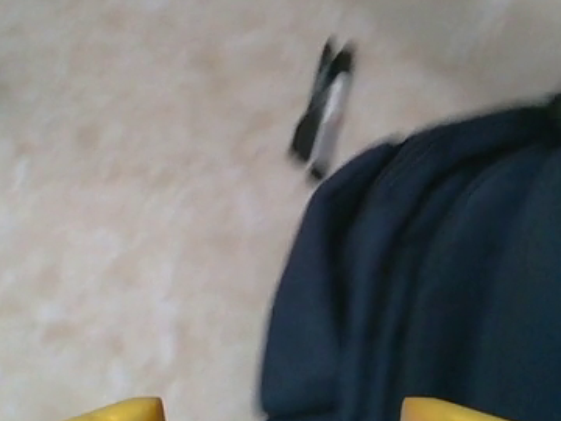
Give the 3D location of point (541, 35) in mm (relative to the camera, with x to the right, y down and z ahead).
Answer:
(212, -143, 493)

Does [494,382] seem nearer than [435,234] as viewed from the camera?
Yes

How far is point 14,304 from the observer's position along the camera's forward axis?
0.974 ft

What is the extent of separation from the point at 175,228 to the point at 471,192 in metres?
0.155

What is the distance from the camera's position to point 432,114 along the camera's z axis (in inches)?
16.23

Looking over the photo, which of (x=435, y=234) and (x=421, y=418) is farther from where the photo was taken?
(x=435, y=234)

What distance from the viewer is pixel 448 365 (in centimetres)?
21.4

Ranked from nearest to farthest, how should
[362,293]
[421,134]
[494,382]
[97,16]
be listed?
[494,382] < [362,293] < [421,134] < [97,16]

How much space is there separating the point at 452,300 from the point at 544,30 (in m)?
0.355

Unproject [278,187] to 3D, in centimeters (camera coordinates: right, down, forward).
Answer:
(-0.1, -1.3, 35.8)

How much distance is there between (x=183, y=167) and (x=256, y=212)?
0.058 meters

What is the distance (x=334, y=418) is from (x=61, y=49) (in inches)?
14.45

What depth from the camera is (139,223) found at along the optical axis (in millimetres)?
336

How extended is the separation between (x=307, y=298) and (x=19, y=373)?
135mm

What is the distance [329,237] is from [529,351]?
91mm

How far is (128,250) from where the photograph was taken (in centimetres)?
32.3

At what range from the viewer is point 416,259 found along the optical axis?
257 millimetres

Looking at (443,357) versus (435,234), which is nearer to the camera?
(443,357)

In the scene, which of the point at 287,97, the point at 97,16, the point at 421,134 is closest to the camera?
the point at 421,134

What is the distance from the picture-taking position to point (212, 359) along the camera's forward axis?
0.279 meters

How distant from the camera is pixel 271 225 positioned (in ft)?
1.109

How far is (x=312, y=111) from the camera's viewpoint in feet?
1.322

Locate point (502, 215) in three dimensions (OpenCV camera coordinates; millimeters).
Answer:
(96, 2, 266)
